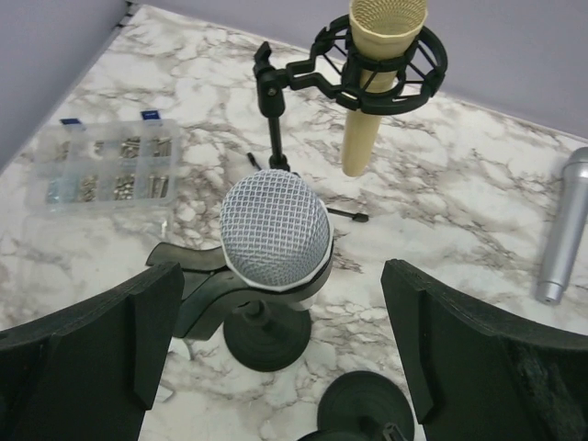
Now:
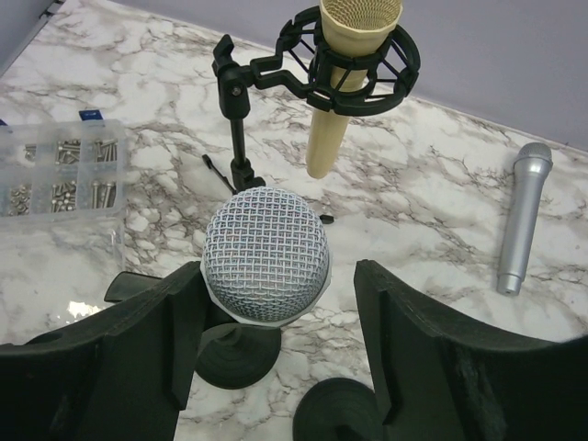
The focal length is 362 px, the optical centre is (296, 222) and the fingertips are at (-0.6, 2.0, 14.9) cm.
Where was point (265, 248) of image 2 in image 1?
[266, 218]
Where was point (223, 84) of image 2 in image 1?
[261, 86]
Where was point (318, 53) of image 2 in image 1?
[348, 57]
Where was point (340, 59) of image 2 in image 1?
[367, 62]
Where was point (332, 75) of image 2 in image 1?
[361, 77]
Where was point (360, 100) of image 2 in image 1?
[388, 100]
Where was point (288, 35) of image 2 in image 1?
[322, 41]
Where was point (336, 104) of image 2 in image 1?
[363, 103]
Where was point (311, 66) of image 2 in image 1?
[344, 69]
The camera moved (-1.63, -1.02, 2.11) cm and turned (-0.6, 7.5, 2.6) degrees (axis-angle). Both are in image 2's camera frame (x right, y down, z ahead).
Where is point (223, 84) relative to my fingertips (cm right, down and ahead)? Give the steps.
Match in image 1: (261, 86)
Lens distortion: small
Without the rotation = (261, 86) rotated by (0.6, -7.5, -2.6) degrees = (206, 81)
Shift in x = 206 − 223 = -17 px
Pixels from centre = 206 − 296 = -90 px
Depth = (focal length × move right − pixels from centre × move ahead) ÷ shift = (362 × (-1.63) − (-90) × 2.11) ÷ (-17) = (-590.06 − (-189.9)) ÷ (-17) = -400.16 ÷ (-17) = 23.5 cm
Right of the camera = (x − centre x) × depth ÷ focal length = (223 − 296) × 23.5 ÷ 362 = -4.7 cm
Down from the camera = (y − centre y) × depth ÷ focal length = (84 − 222) × 23.5 ÷ 362 = -9.0 cm
From the fingertips = (right, down, depth) − fingertips = (-4.7, -9.0, 23.5) − (-0.6, 2.0, 14.9) = (-4.1, -11.0, 8.6) cm
Between the fingers? no
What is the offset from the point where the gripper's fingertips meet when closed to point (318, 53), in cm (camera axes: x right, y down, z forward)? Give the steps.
Match in image 1: (348, 57)
Lens distortion: small
Without the rotation = (348, 57) rotated by (0.6, -7.5, -2.6) degrees = (293, 53)
Shift in x = 293 − 318 = -25 px
Pixels from centre = 293 − 296 = -3 px
Depth = (focal length × move right − pixels from centre × move ahead) ÷ shift = (362 × (-1.63) − (-3) × 2.11) ÷ (-25) = (-590.06 − (-6.33)) ÷ (-25) = -583.73 ÷ (-25) = 23.3 cm
Right of the camera = (x − centre x) × depth ÷ focal length = (318 − 296) × 23.3 ÷ 362 = 1.4 cm
Down from the camera = (y − centre y) × depth ÷ focal length = (53 − 222) × 23.3 ÷ 362 = -10.9 cm
From the fingertips = (right, down, depth) − fingertips = (1.4, -10.9, 23.3) − (-0.6, 2.0, 14.9) = (2.0, -12.9, 8.4) cm
Between the fingers? no
